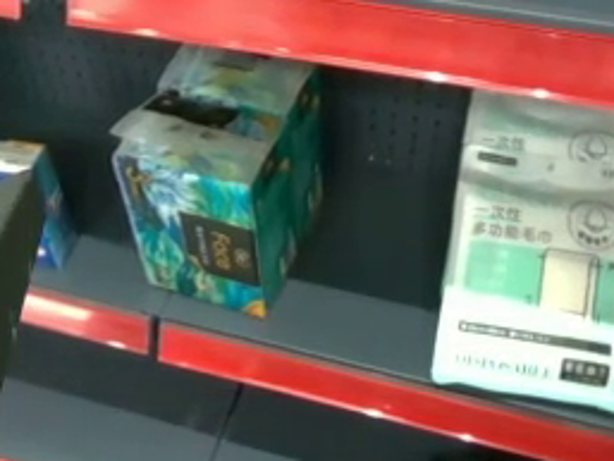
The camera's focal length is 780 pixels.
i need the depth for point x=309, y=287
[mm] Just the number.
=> 793
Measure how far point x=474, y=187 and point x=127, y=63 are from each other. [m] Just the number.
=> 0.382
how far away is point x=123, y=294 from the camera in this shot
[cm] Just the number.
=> 77.9
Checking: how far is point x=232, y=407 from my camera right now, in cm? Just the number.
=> 107.1
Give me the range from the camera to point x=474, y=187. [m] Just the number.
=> 0.741
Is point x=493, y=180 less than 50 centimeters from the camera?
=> No
